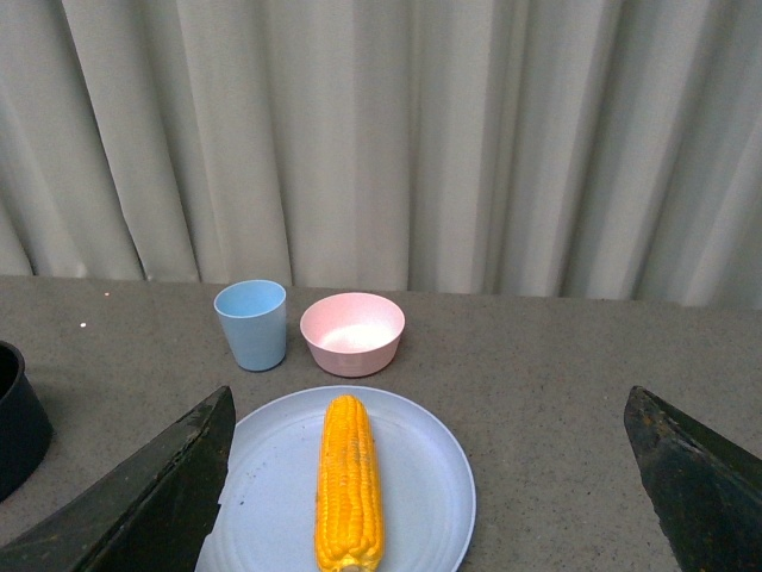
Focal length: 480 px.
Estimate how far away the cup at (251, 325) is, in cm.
56.6
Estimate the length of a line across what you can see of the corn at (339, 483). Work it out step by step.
Real span ≈ 4.6 cm
Edge pixels: (318, 483), (379, 483)
Span in pixels = 379 − 318 = 61 px
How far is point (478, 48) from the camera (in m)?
0.532
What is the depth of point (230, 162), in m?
0.609
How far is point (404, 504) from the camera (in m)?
0.387
